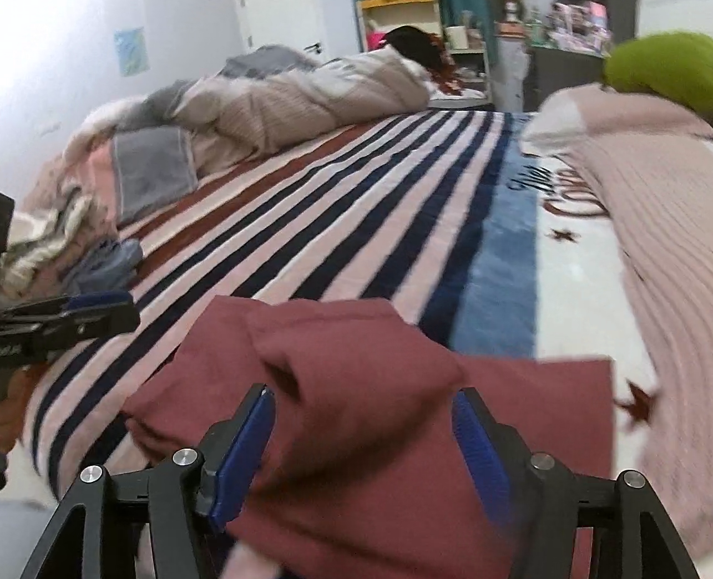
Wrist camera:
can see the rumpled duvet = Yes.
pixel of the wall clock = Can't see any wall clock.
